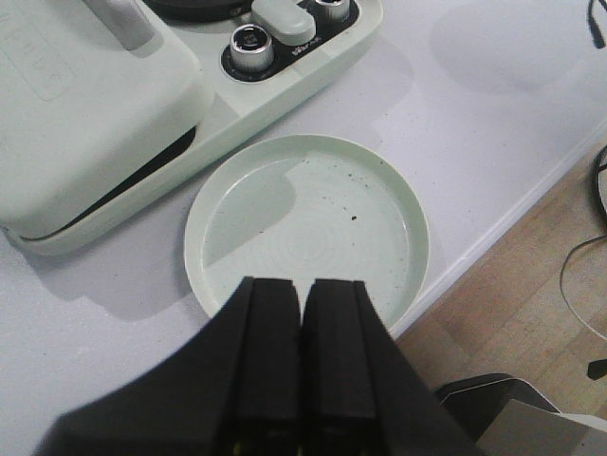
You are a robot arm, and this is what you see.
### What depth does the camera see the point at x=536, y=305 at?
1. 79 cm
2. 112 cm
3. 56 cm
2. 112 cm

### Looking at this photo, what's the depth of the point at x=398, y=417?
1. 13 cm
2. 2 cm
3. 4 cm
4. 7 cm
4. 7 cm

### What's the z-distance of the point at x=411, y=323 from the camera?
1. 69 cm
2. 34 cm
2. 34 cm

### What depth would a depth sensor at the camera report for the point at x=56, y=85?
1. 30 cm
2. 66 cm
1. 30 cm

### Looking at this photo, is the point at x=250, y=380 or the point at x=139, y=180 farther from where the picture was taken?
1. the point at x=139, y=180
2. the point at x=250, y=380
1. the point at x=139, y=180

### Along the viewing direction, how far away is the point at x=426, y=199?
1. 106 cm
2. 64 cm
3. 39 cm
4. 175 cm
3. 39 cm

